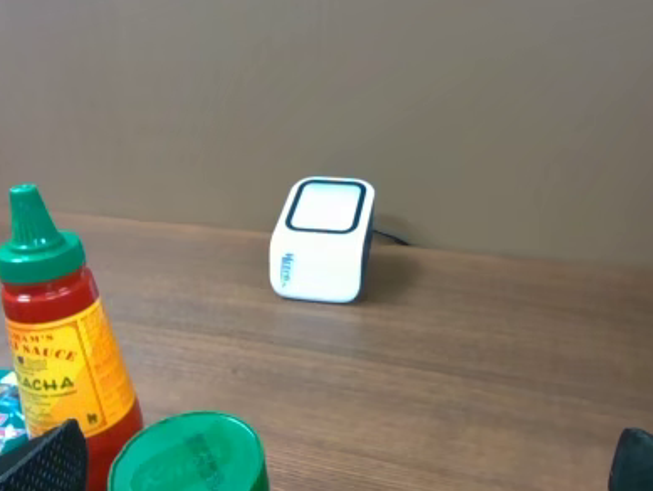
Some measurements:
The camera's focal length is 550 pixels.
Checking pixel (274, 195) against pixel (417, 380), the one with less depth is pixel (417, 380).
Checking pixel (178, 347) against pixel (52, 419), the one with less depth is pixel (52, 419).
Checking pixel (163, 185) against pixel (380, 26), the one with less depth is pixel (380, 26).
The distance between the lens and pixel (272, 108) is 62.8 centimetres.
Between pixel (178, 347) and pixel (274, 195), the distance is 26.2 centimetres.
